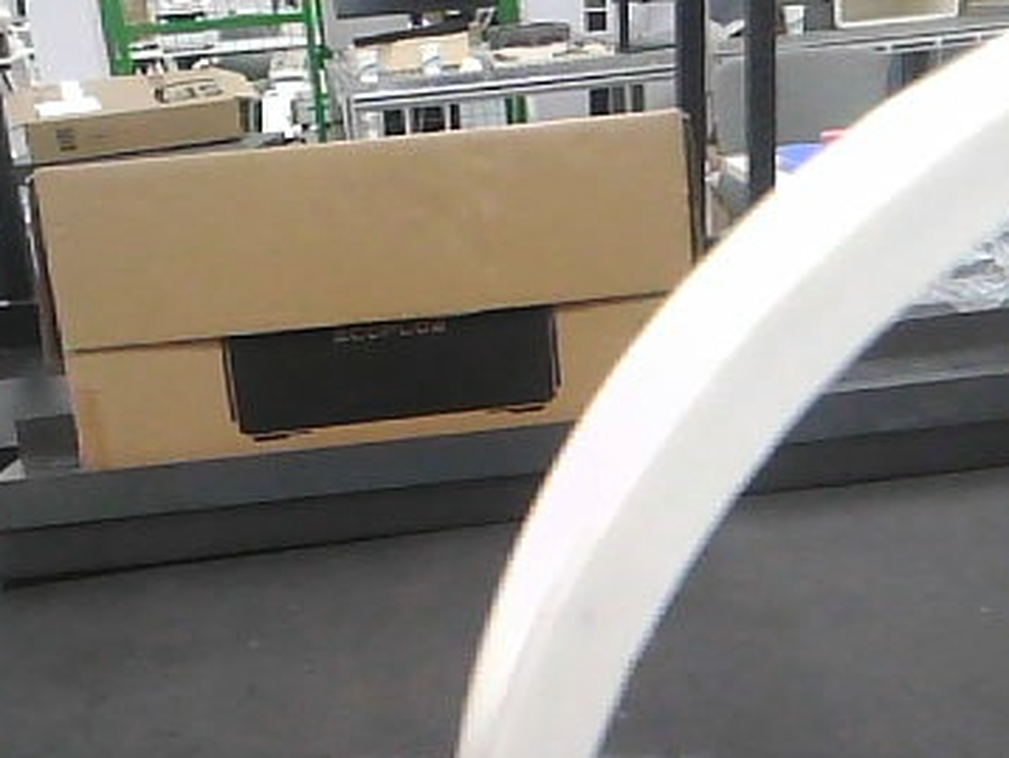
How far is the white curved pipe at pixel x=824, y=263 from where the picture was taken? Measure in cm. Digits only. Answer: 8
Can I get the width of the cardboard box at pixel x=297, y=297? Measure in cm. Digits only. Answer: 21
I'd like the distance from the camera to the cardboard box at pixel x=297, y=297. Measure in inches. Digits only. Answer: 38
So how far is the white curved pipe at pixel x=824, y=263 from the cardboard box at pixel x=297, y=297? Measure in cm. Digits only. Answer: 91
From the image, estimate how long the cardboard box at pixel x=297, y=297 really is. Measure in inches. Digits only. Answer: 18
